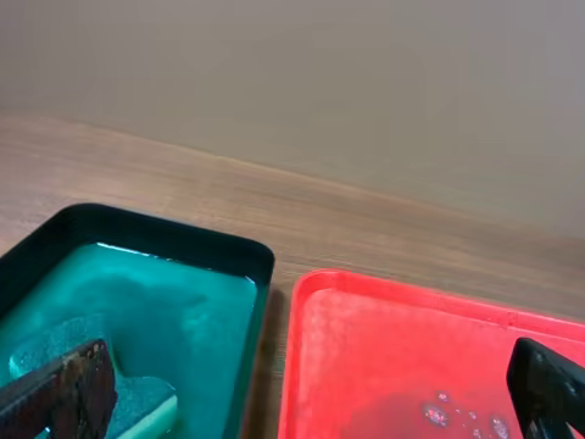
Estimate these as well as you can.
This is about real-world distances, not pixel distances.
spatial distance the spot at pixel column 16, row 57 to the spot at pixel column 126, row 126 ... 15.9 cm
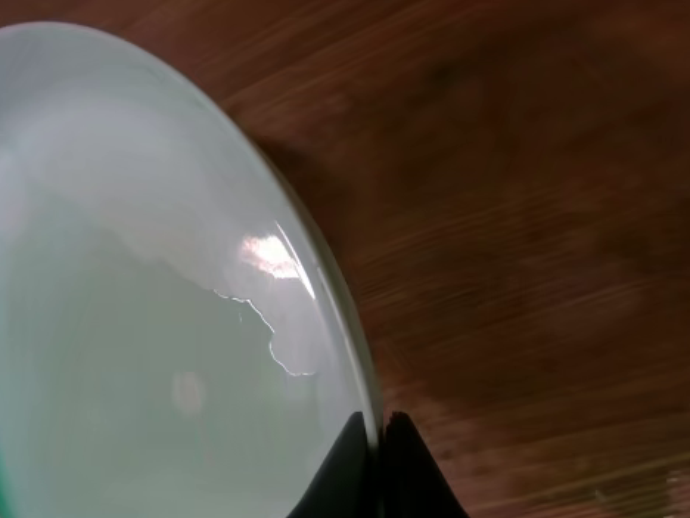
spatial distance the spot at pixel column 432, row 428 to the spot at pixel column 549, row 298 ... 9.6 cm
